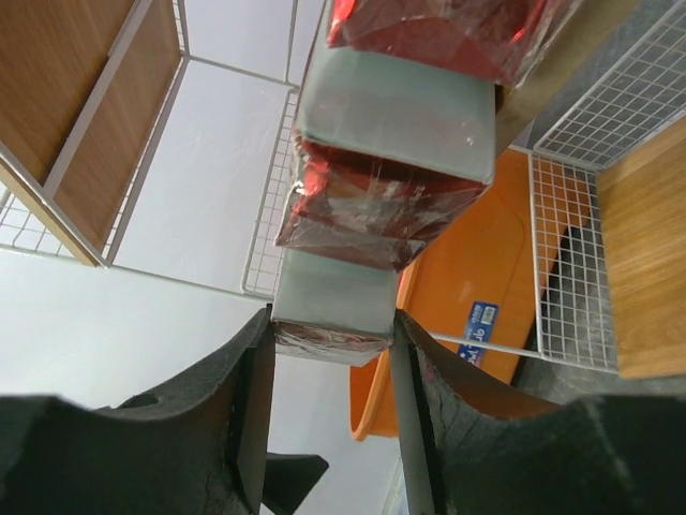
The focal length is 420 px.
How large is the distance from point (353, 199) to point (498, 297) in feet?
1.193

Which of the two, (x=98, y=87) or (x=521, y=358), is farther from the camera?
(x=521, y=358)

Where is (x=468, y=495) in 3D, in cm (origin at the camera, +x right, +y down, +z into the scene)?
(2.0, 3.8, 6.6)

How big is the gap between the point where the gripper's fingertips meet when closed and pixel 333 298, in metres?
0.020

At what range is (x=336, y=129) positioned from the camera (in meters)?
0.078

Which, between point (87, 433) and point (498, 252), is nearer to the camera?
point (87, 433)

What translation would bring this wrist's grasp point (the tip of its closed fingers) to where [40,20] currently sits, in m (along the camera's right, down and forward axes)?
(-0.121, -0.118, 0.021)

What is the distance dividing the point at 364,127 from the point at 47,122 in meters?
0.181

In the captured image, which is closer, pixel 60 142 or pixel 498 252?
pixel 60 142

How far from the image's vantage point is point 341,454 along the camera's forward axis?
0.772 meters

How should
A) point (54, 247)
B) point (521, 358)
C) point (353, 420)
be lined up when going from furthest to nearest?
point (54, 247) > point (353, 420) > point (521, 358)

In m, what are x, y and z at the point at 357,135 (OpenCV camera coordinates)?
(0.003, -0.023, 0.078)

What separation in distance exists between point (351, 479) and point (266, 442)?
76.8 centimetres

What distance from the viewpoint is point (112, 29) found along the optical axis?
0.740ft

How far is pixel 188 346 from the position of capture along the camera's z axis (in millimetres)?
693

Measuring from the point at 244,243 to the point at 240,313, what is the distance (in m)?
0.120

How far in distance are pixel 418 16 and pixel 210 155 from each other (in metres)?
0.596

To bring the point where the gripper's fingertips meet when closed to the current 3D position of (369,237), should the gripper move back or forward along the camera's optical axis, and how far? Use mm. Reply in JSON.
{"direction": "back", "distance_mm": 38}

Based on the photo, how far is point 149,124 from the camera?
1.038 feet

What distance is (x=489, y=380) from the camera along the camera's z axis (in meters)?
0.084

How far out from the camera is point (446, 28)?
2.74 inches

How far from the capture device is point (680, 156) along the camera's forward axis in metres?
0.316

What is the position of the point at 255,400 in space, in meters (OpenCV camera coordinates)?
(-0.020, 0.034, 0.099)

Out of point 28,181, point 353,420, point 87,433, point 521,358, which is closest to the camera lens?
point 87,433

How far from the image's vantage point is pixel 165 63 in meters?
0.316

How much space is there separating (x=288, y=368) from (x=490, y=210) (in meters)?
0.460

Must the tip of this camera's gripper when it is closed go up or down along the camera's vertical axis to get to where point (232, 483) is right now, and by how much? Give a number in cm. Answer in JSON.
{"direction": "down", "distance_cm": 2.1}
